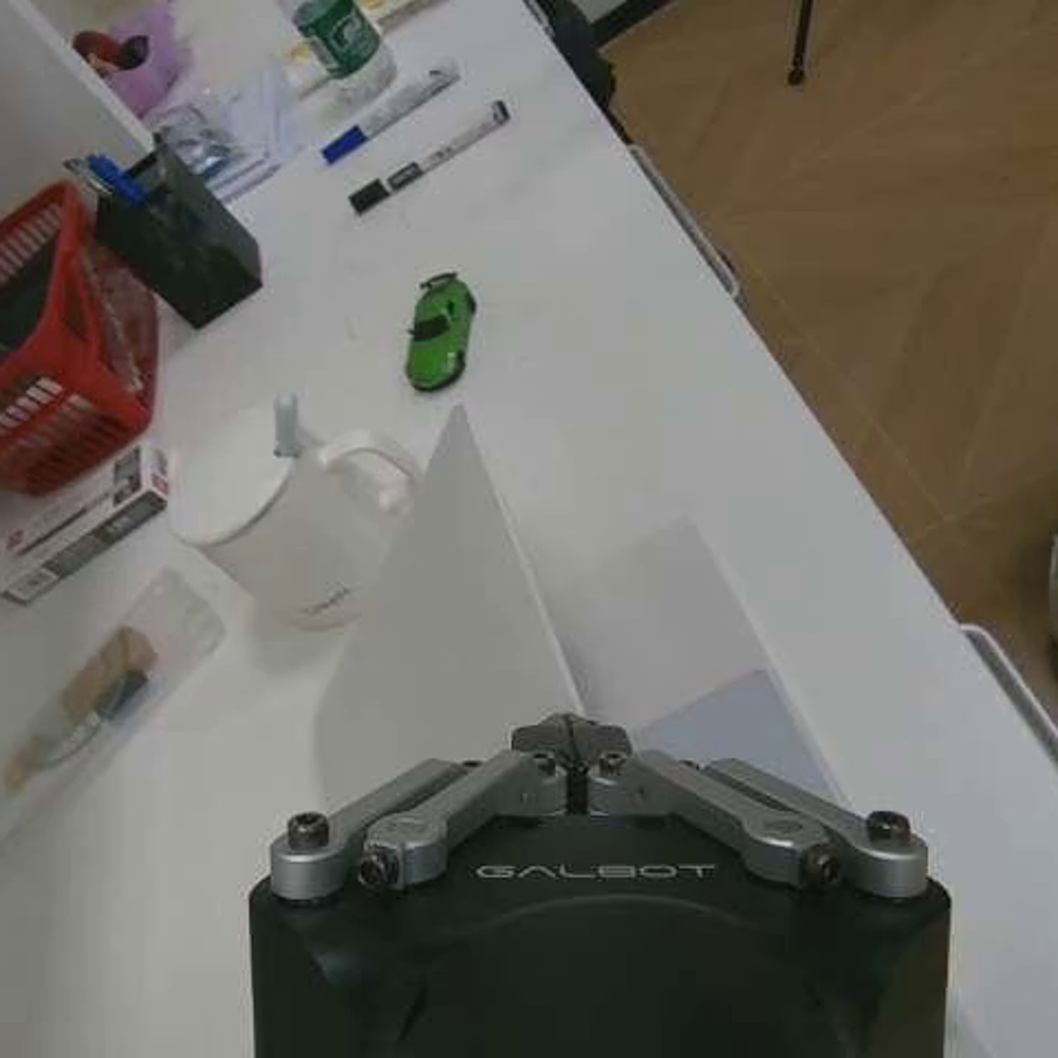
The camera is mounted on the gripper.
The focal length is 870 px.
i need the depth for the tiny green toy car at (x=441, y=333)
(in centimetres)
It's 53.2 centimetres away.
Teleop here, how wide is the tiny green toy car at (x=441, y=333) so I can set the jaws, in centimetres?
Approximately 3.7 centimetres.
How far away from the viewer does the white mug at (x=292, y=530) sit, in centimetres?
It's 42.4 centimetres away.
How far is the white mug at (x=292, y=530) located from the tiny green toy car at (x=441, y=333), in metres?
0.174 metres or so.
